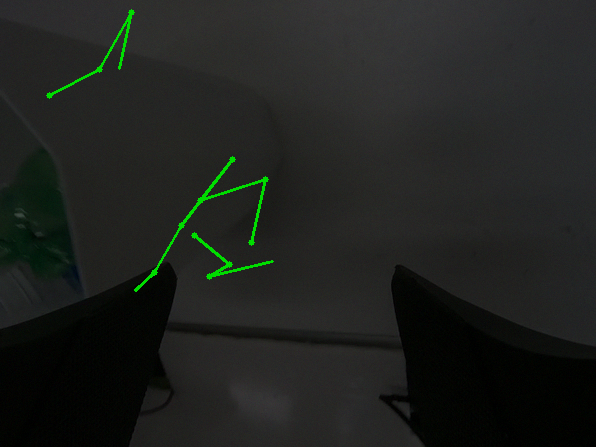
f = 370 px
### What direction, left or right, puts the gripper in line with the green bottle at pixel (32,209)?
Left, that's it.

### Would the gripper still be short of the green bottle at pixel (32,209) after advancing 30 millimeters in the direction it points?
Yes

